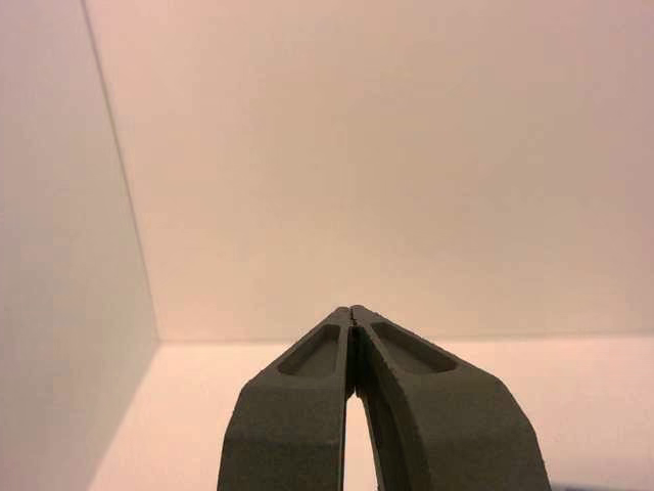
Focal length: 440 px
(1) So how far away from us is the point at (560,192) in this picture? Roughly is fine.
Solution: The depth is 56 cm.
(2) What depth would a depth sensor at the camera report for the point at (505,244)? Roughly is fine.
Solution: About 60 cm from the camera.
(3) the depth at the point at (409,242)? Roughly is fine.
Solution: Maybe 60 cm.
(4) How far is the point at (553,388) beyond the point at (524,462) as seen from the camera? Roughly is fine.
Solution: Around 54 cm, I think.
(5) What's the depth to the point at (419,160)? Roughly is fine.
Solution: The point at (419,160) sits about 55 cm away.
